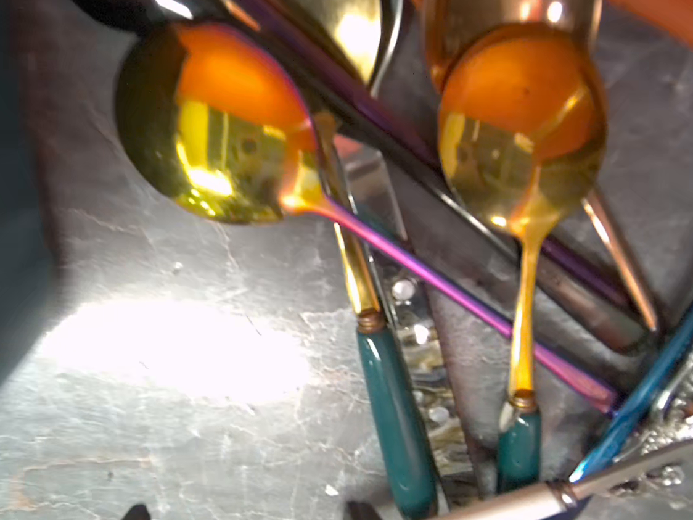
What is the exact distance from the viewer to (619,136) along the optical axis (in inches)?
5.50

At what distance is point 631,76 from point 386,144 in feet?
0.214

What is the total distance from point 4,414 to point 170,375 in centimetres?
7.3

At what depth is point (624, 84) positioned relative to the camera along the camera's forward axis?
0.135 m

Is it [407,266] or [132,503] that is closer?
[407,266]

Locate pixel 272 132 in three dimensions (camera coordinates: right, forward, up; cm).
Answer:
(-1.8, 9.7, 2.7)

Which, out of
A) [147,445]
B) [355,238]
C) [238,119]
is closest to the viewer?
[238,119]

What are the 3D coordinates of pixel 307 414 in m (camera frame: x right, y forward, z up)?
(-0.015, 0.153, -0.054)

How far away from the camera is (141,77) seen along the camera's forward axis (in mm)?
91

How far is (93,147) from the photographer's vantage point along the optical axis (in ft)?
0.381

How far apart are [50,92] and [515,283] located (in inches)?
6.04

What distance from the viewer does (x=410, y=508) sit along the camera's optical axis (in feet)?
0.480

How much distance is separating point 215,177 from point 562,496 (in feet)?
0.466

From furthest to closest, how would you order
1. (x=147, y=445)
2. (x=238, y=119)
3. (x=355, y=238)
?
(x=147, y=445) → (x=355, y=238) → (x=238, y=119)

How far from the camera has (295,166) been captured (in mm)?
101

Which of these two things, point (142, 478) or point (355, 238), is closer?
point (355, 238)

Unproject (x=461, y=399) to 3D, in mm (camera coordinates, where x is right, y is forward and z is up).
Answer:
(39, 160, -47)

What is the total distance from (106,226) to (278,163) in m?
0.067

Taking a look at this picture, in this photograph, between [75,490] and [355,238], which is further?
[75,490]

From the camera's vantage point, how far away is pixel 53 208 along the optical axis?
4.66 inches

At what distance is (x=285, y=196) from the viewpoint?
0.336 feet

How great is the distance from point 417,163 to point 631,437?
4.52 inches

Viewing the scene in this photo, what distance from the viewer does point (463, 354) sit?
15.4 cm
